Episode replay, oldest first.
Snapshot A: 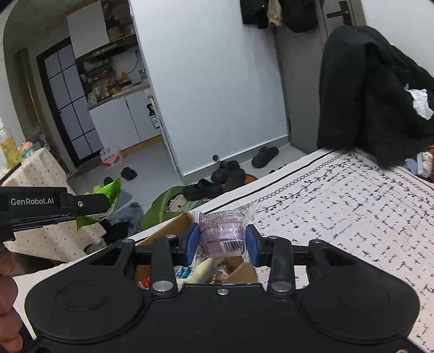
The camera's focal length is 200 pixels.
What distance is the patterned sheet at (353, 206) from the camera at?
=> 327 mm.
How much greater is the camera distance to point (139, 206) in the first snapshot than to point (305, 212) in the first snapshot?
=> 907 mm.
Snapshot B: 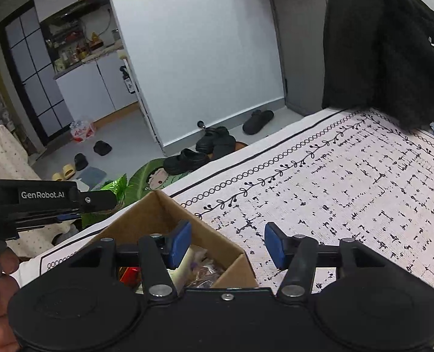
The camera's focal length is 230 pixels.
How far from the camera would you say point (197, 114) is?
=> 1276 mm.
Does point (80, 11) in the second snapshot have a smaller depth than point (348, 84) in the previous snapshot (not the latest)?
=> No.
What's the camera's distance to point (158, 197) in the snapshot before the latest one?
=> 1325 mm.
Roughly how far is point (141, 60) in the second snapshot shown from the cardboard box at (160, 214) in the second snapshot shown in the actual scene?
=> 1002 mm.
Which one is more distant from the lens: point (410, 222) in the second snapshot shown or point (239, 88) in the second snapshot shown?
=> Point (239, 88) in the second snapshot shown.
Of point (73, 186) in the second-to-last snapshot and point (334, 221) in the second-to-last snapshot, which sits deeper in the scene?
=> Point (73, 186) in the second-to-last snapshot.
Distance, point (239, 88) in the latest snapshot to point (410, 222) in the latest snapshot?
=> 1239 mm.
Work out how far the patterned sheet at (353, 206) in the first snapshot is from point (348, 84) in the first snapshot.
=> 278 mm.
